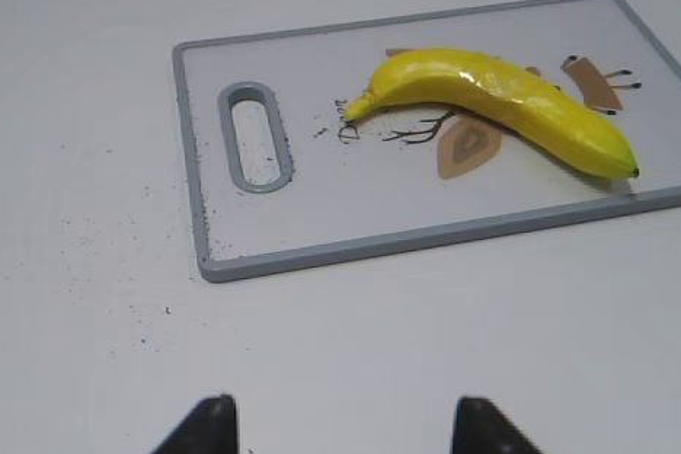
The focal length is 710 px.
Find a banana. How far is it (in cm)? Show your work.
Location: (478, 82)
Edge pixels: (372, 77), (622, 132)
Apparent size = √((622 − 372)² + (132 − 77)²) = 256 px
True size ≈ 16.1 cm
Depth = focal length × true size ÷ apparent size = 710 × 16.1 ÷ 256 = 44.7 cm
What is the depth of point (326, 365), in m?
0.380
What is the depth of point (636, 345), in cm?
38.1
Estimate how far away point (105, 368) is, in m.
0.383
